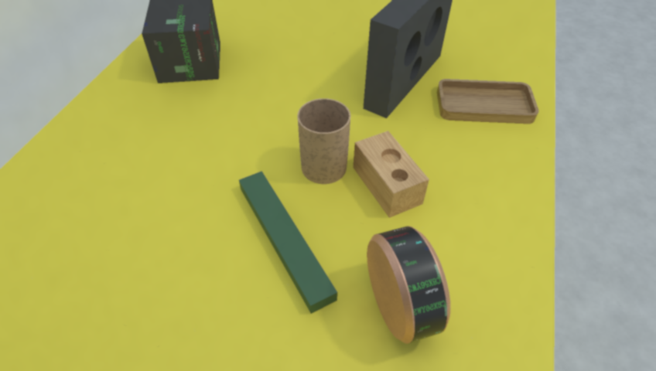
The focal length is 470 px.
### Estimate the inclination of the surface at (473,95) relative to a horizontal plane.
0°

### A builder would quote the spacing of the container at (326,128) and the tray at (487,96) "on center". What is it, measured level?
0.22 m

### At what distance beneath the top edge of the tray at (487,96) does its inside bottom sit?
0.01 m

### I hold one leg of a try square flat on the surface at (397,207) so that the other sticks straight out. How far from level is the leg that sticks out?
0°

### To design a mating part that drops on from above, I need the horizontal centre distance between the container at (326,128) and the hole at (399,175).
0.08 m

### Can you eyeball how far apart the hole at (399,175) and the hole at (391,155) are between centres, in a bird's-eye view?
0.03 m

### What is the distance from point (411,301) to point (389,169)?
0.16 m

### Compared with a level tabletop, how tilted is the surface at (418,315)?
59°

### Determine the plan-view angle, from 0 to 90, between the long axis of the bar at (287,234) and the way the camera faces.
29°

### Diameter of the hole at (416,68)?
0.03 m

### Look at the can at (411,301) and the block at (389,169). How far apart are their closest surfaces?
0.05 m

